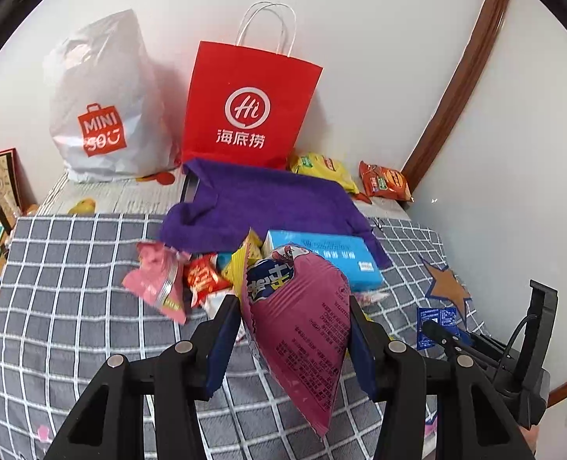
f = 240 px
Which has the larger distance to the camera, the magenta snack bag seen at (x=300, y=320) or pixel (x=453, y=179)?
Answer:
Pixel (x=453, y=179)
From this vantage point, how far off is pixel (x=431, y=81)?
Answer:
51.3 centimetres
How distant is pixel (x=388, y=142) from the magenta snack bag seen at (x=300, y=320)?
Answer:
72.0 centimetres
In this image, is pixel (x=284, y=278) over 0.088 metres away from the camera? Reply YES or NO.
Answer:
YES
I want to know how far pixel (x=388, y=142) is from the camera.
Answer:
66.0 centimetres
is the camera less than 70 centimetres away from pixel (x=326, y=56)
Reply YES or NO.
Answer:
YES
